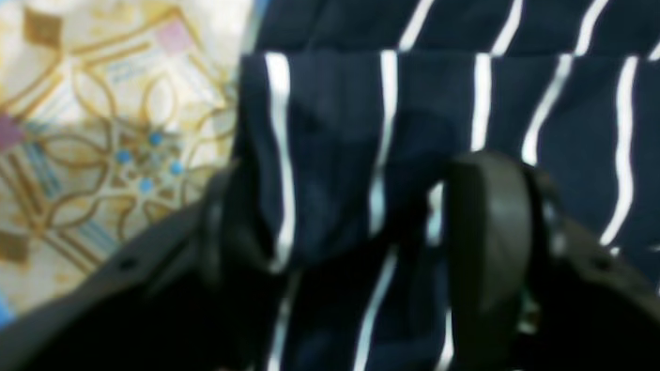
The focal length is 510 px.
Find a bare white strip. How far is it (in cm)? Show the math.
Position in the image: (625, 119)
Endpoints: (614, 238), (634, 58)
Apparent size = sqrt((634 - 614)^2 + (238 - 58)^2) = 181 px
True size ≈ 5.0 cm
Distance = focal length * true size / apparent size = 510 * 5.0 / 181 = 14.1 cm
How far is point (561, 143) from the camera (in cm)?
13.9
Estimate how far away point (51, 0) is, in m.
0.115
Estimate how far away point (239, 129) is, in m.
0.124
